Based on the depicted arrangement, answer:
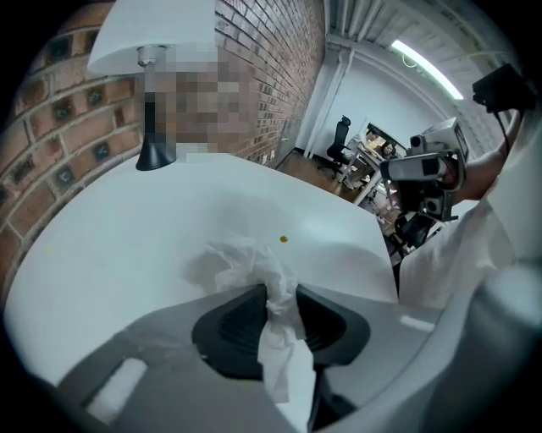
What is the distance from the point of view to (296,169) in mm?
2033

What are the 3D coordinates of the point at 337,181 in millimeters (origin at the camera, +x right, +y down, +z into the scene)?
(1184, -738, 2180)

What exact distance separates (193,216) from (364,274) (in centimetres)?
24.2

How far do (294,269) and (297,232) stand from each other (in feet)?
0.172

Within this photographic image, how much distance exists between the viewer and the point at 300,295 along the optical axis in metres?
0.091

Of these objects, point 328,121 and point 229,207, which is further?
point 328,121

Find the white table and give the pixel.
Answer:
(110, 245)

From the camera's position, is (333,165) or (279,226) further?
(333,165)

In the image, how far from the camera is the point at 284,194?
0.220 m

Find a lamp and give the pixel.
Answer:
(156, 148)

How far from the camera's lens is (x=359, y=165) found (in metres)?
1.872

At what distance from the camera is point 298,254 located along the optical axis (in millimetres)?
147

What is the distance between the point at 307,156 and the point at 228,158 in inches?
112.23

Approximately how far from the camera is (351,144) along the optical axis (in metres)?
1.812

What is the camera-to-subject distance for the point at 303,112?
190.1cm

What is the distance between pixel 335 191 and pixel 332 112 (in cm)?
170.5

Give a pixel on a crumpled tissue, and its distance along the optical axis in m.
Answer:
[245,261], 0.118 m

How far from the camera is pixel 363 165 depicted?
182.1cm

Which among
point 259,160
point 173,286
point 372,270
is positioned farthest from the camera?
point 259,160

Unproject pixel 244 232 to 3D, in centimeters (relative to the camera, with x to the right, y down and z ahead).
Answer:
(-3.5, 1.4, 14.9)
